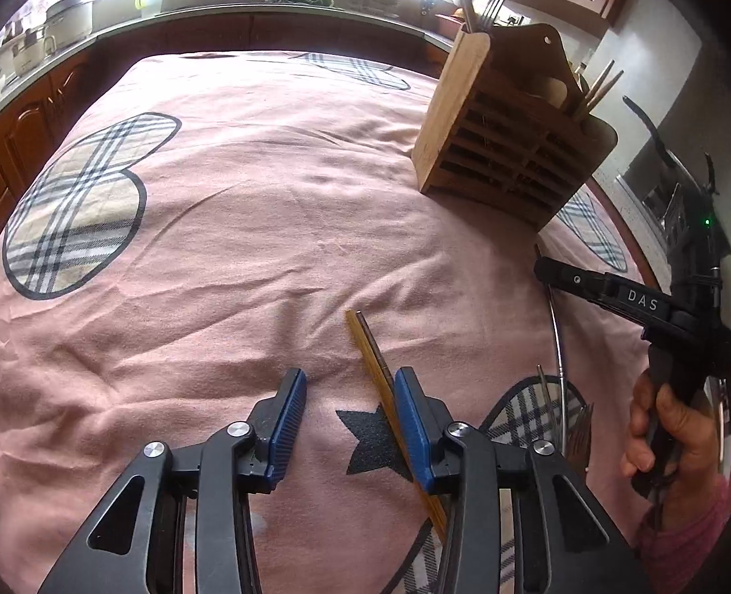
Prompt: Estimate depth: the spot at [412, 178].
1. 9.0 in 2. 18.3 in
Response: 1.

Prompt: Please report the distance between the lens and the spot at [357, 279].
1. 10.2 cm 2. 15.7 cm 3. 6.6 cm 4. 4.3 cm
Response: 2.

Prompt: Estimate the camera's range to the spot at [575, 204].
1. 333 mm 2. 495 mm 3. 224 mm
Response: 1.

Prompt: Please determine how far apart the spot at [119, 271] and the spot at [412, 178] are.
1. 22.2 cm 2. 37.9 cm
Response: 1.

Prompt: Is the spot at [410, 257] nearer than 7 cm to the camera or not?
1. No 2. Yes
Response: 1.

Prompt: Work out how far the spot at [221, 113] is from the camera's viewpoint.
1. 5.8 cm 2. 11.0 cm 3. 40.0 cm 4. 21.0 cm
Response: 4.

